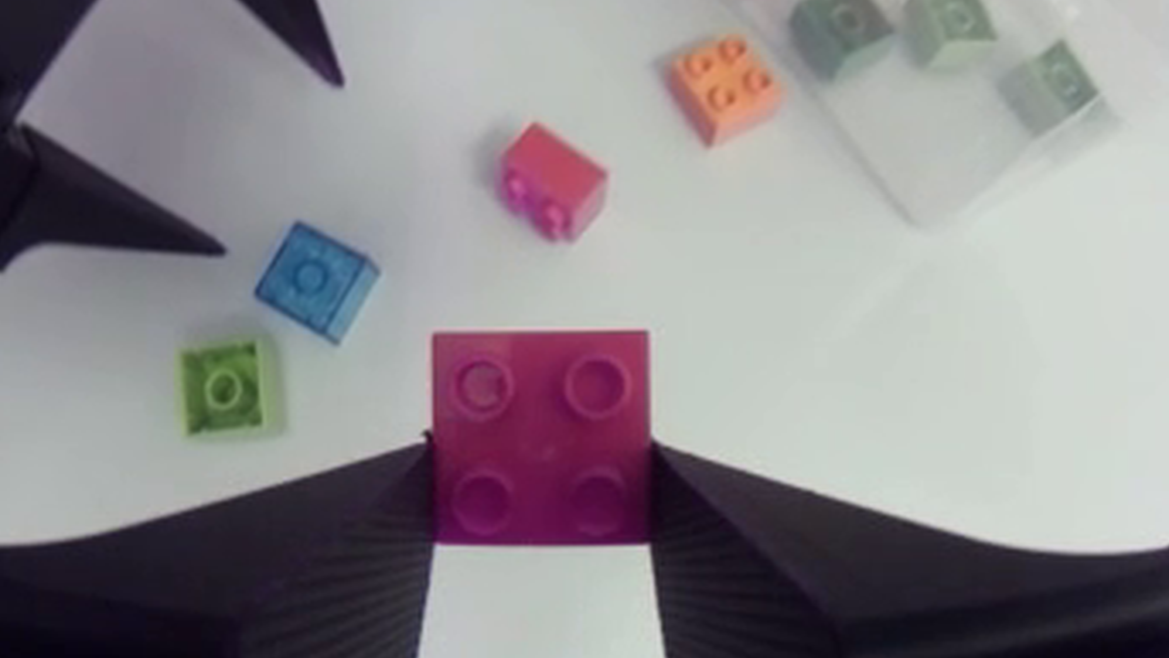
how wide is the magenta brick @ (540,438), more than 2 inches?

No

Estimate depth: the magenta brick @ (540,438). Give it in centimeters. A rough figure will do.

Approx. 10 centimeters

